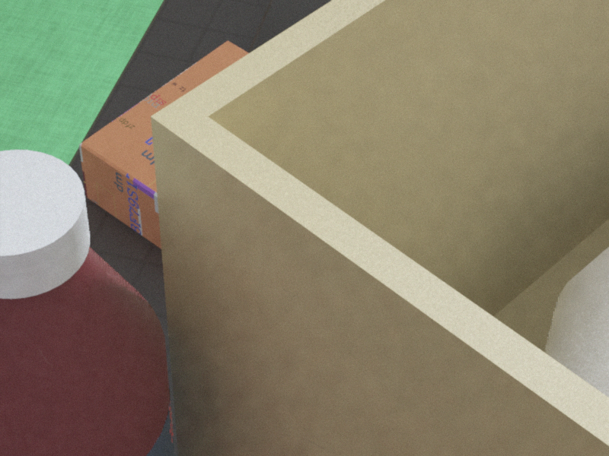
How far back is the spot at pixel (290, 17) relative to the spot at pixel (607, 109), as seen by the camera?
approximately 0.118 m

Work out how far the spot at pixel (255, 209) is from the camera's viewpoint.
approximately 0.319 m

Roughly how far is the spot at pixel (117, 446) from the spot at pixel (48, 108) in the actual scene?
approximately 1.545 m

